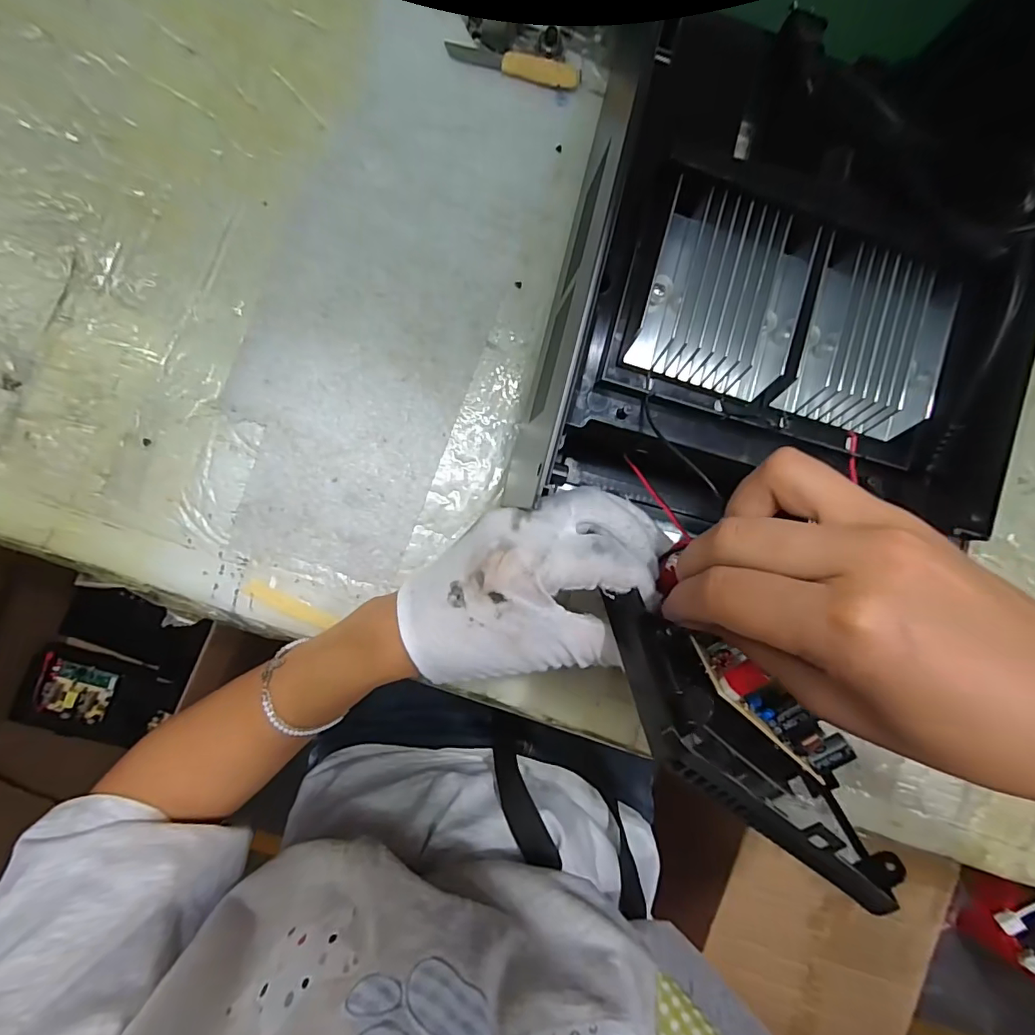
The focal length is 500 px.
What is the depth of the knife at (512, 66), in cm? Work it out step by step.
Edges: (446, 51), (581, 79)
Real span across the view ≈ 8.4 cm
Apparent span = √((581 − 446)² + (79 − 51)²) = 138 px
Distance from the camera = focal length × real span ÷ apparent span = 500 × 8.4 ÷ 138 = 30.4 cm
